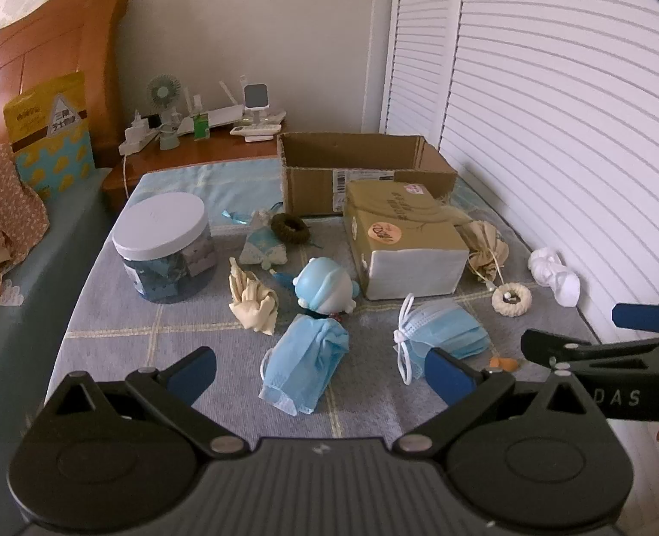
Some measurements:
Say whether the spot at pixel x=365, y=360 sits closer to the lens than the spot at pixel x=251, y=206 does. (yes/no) yes
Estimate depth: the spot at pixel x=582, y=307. The depth is 30.1 cm.
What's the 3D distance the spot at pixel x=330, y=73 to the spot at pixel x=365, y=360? Somewhere around 97.4 cm.
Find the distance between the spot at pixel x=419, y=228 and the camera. The spot at pixel x=419, y=228 sits about 28.5 cm away.
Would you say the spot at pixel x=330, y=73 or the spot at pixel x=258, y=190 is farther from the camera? It would be the spot at pixel x=330, y=73.
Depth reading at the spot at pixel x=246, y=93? That's 74.0 cm.
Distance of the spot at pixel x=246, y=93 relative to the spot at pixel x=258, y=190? Looks like 46.9 cm.
